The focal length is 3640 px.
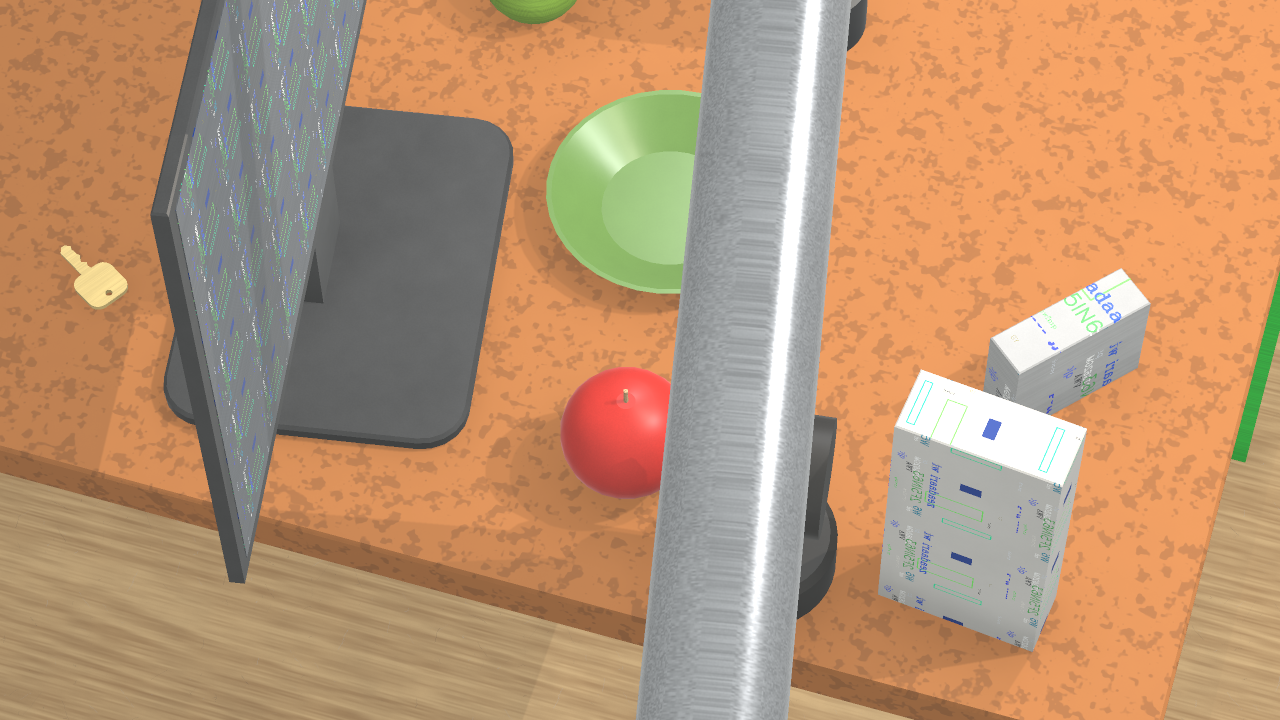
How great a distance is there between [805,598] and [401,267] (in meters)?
0.311

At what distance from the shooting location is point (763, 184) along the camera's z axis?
1.223 meters

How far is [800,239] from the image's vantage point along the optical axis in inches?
48.05

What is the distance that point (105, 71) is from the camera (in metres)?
2.127

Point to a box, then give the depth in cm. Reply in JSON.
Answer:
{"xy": [1070, 346], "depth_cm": 194.2}

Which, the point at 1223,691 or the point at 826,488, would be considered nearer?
the point at 826,488

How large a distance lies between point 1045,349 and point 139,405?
49.7cm

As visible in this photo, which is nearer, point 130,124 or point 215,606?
point 130,124

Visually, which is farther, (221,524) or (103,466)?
(103,466)

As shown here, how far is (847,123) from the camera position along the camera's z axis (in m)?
2.103

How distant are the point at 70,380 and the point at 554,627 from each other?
0.908 meters

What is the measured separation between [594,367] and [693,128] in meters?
0.165

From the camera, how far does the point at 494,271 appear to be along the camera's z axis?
204.7 cm

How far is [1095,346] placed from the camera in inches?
77.12

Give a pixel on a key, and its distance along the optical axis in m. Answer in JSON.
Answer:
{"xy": [95, 280], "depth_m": 2.045}

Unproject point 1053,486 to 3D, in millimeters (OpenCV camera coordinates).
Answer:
(202, 62, 1774)

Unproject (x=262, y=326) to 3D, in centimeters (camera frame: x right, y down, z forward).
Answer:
(-18.6, -1.6, 178.8)

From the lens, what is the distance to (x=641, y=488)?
1.936 metres

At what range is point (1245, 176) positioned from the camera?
208.0 centimetres
